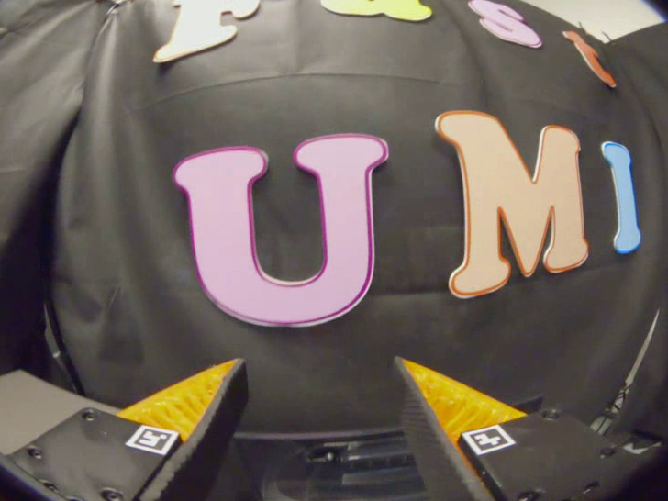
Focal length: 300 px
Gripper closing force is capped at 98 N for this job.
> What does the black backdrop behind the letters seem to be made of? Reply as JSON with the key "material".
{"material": "fabric"}
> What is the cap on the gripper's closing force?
98 N
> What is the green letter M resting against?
The M is peach-orange, not green; it's against black material.
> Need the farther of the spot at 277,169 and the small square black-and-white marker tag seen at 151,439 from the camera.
the spot at 277,169
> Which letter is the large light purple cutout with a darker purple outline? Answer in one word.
U
